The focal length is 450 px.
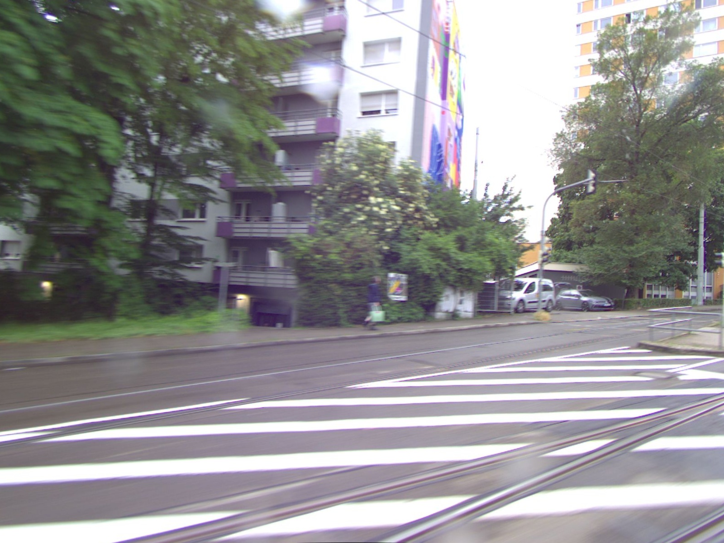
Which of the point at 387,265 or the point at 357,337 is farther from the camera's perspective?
the point at 387,265

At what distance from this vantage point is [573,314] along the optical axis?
21.3 meters

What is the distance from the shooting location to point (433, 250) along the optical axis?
1775cm

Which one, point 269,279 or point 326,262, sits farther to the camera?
point 269,279

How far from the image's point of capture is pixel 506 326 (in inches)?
616

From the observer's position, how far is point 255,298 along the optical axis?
2546 centimetres

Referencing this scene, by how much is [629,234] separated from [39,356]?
3203 cm

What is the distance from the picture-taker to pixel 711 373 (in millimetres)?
7622

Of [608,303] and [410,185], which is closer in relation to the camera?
[410,185]

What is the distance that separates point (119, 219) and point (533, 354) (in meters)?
13.3

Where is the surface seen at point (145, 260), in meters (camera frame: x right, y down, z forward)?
(-8.86, -0.43, 18.06)

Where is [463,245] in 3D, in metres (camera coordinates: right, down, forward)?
(4.52, -1.13, 19.96)

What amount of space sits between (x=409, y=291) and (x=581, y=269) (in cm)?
1795

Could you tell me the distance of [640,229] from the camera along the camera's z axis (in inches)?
1221

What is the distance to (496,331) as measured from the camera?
13855mm

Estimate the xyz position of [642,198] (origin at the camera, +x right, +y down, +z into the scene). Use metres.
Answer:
(19.37, -4.84, 31.12)

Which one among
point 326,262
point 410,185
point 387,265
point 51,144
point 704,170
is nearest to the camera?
point 51,144

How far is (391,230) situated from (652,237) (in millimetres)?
20769

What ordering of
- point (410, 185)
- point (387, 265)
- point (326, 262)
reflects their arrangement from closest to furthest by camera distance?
1. point (326, 262)
2. point (387, 265)
3. point (410, 185)

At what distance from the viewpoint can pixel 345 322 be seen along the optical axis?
615 inches

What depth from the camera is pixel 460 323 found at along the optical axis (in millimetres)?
16122

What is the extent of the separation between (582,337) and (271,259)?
655 inches

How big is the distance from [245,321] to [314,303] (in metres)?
2.44
